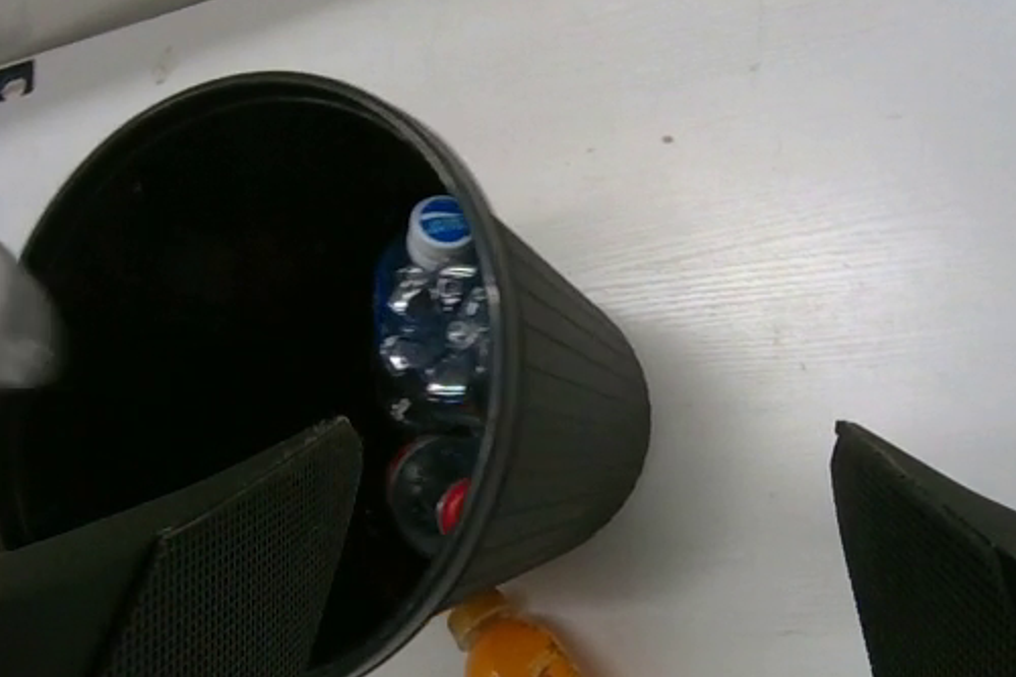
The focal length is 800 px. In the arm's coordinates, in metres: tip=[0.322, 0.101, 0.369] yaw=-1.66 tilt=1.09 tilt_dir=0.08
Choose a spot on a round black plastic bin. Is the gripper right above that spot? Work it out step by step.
Round black plastic bin: pixel (204, 257)
Where the gripper would land: (800, 478)
Gap right in the picture ≈ -0.258 m
Gap up in the picture ≈ 0.100 m
Picture right, in the arm's axes = (cos(yaw), sin(yaw)) = (cos(-1.66), sin(-1.66)) = (-0.089, -0.996)
Picture up, in the arm's axes = (-sin(yaw), cos(yaw)) = (0.996, -0.089)
Move = gap right × picture right + gap up × picture up = -0.258 × (-0.089, -0.996) + 0.100 × (0.996, -0.089) = (0.123, 0.248) m
Goal = tip + move = (0.322, 0.101) + (0.123, 0.248) = (0.445, 0.349) m
Length of the move = √(0.123² + 0.248²) = 0.277 m
Lined up (within 0.02 m)? 0.277 ≥ 0.02, so no
